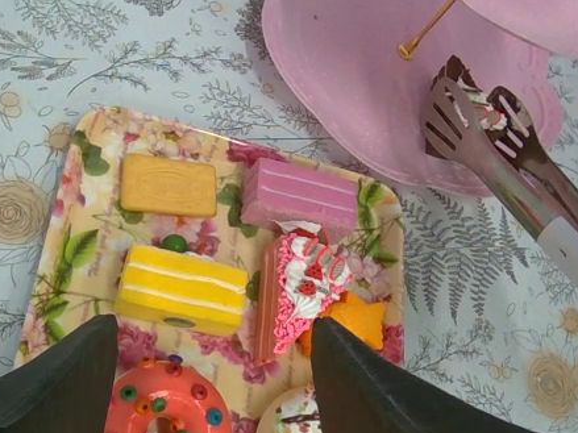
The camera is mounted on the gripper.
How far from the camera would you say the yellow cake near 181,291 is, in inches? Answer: 11.4in.
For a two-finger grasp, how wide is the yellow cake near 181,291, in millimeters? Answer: That'd be about 38mm.
